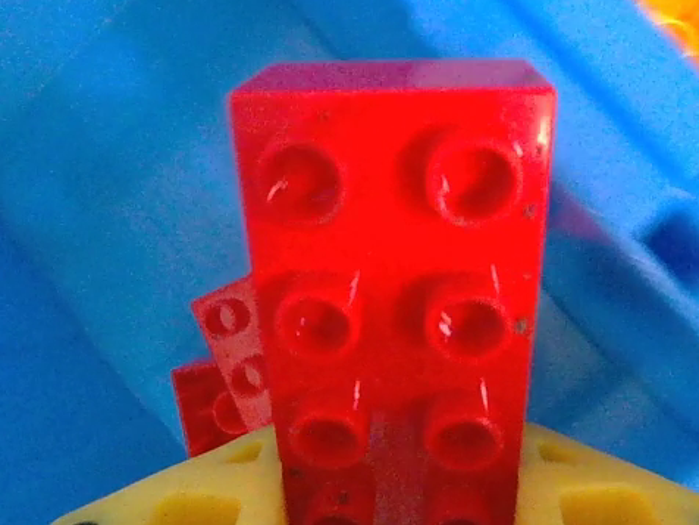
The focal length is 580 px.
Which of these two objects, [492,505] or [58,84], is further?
[58,84]

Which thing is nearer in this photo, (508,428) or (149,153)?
(508,428)

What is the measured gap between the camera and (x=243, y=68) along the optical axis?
19.4 cm

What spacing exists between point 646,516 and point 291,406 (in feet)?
0.14

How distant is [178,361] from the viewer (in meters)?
0.20

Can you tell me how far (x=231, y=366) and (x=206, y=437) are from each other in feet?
0.12

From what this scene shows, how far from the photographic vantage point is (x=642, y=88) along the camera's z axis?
0.07 metres

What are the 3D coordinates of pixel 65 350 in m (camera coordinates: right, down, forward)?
(-0.090, 0.028, 0.189)

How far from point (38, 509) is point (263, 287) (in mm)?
112

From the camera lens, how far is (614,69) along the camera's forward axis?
0.07 metres

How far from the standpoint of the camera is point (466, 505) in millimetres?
70

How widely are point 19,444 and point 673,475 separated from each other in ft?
0.52

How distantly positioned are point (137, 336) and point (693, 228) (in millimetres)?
178

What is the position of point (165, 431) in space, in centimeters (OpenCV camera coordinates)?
(-6.1, 5.6, 19.7)

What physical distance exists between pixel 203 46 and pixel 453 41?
0.14 m

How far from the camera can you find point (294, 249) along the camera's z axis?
6.6cm

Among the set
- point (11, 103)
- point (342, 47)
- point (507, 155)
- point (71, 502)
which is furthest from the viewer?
point (11, 103)

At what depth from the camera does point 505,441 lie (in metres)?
0.07

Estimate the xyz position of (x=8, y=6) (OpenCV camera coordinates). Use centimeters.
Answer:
(-9.7, -7.2, 16.7)

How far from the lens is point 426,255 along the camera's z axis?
6.4cm

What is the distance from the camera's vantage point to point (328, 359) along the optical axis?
0.07 m

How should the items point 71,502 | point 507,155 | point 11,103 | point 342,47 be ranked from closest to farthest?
1. point 507,155
2. point 71,502
3. point 342,47
4. point 11,103

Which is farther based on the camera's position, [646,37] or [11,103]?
[11,103]
